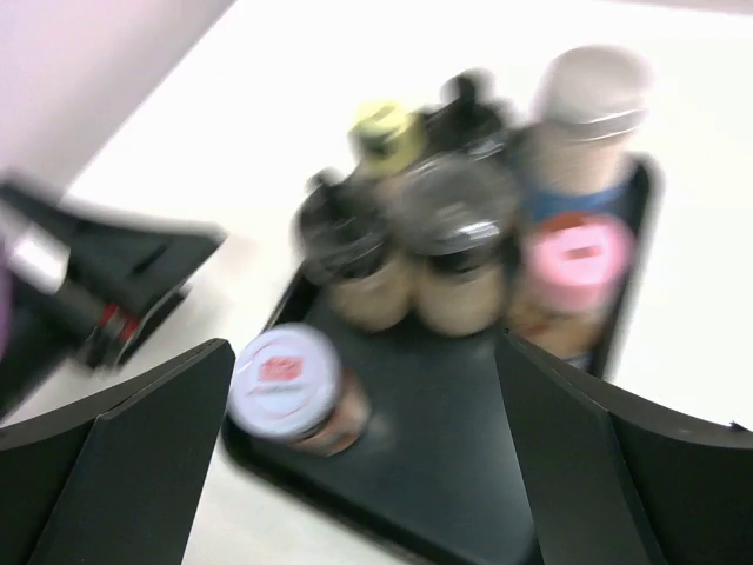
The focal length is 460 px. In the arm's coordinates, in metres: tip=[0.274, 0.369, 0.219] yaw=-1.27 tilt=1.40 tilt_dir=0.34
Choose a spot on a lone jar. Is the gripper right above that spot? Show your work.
Lone jar: pixel (282, 384)
Where the gripper would land: (431, 456)
Offset right in the image ≈ -0.071 m
Offset up in the image ≈ 0.025 m
Image right, in the arm's axes = (cos(yaw), sin(yaw)) = (cos(-1.27), sin(-1.27)) = (0.296, -0.955)
Image up, in the arm's axes = (-sin(yaw), cos(yaw)) = (0.955, 0.296)
Move = offset right × image right + offset up × image up = -0.071 × (0.296, -0.955) + 0.025 × (0.955, 0.296) = (0.003, 0.075) m
Goal = tip + move = (0.274, 0.369) + (0.003, 0.075) = (0.277, 0.444) m
Distance to move = √(0.003² + 0.075²) = 0.075 m
Lined up (within 0.02 m)? 0.075 ≥ 0.02, so no
